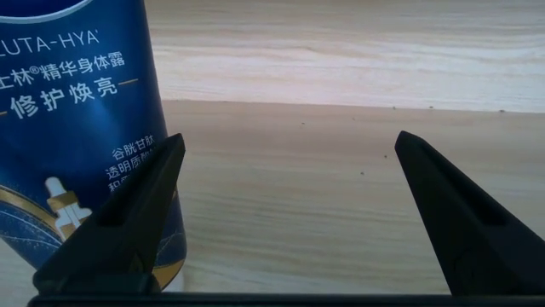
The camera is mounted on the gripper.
Seen from the camera, the tube located at (85, 119) lies at a depth of 0.096 m.
The camera sees pixel (320, 58) at a depth of 0.405 m.
In camera coordinates, pixel (298, 13) has a depth of 0.378 m.
The range from the camera to pixel (411, 278) is 0.181 m.
Pixel (215, 162) has a depth from the camera of 0.312 m.
